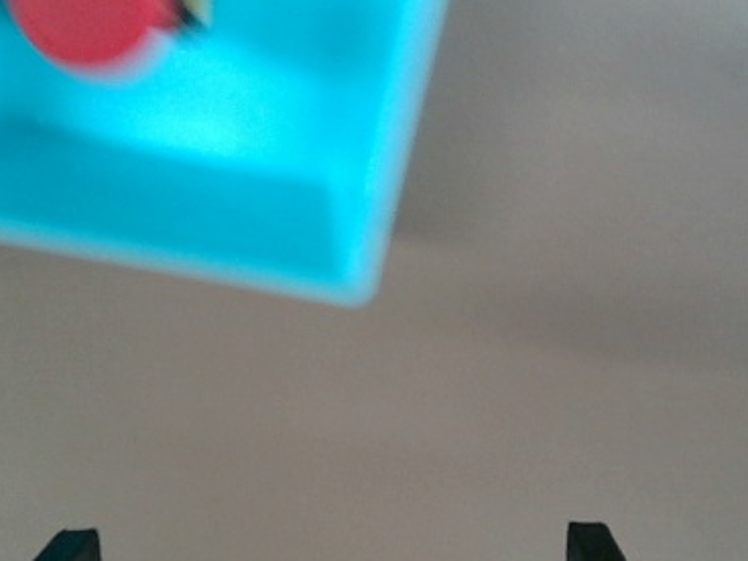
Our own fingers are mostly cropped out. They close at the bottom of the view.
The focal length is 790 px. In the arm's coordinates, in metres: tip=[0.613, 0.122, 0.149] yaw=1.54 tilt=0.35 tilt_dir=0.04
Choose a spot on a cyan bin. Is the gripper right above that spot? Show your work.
Cyan bin: at (139, 188)
Going straight down, the gripper lands at: (348, 236)
Error right in the image: about -0.068 m
Error up in the image: about 0.034 m
Image right, in the arm's axes = (cos(yaw), sin(yaw)) = (cos(1.54), sin(1.54)) = (0.031, 1.000)
Image up, in the arm's axes = (-sin(yaw), cos(yaw)) = (-1.000, 0.031)
Move = error right * image right + error up * image up = -0.068 * (0.031, 1.000) + 0.034 * (-1.000, 0.031) = (-0.036, -0.067) m
New position = tip + move = (0.613, 0.122) + (-0.036, -0.067) = (0.577, 0.055) m
Length of the move = sqrt((-0.036)^2 + (-0.067)^2) = 0.076 m
Lined up (within 0.02 m)? 0.076 >= 0.02, so no
